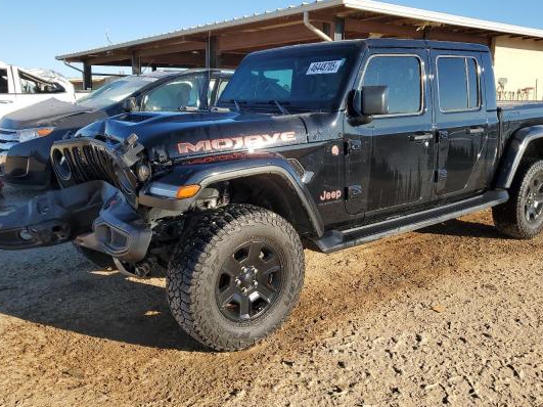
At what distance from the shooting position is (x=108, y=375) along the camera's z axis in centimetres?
283

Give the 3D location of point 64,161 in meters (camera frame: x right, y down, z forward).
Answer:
(-1.54, -0.32, 3.77)

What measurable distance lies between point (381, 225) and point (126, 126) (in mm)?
2017

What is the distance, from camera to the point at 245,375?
283cm

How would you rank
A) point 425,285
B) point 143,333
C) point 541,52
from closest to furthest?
point 143,333 → point 425,285 → point 541,52

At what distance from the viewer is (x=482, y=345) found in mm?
3120

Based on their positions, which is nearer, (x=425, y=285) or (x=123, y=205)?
(x=123, y=205)

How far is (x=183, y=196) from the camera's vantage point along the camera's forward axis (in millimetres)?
2723

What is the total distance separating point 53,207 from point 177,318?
1.31m

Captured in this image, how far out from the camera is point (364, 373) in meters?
2.82

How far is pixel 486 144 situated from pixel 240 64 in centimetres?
243

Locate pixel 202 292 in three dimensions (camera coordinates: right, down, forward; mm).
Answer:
(-378, 493, 2803)

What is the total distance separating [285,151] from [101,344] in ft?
5.48

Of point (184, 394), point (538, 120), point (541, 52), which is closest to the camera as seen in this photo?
point (184, 394)

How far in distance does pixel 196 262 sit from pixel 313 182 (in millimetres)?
1049

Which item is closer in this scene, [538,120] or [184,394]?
[184,394]

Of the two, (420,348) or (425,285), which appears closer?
(420,348)

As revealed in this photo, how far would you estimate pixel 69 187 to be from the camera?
143 inches

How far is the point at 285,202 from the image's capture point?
10.9ft

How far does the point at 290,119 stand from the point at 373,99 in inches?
23.0

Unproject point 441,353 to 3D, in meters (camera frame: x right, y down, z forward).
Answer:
(1.02, 0.90, 3.04)

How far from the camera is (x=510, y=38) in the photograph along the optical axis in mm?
16101

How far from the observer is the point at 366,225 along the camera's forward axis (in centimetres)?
388
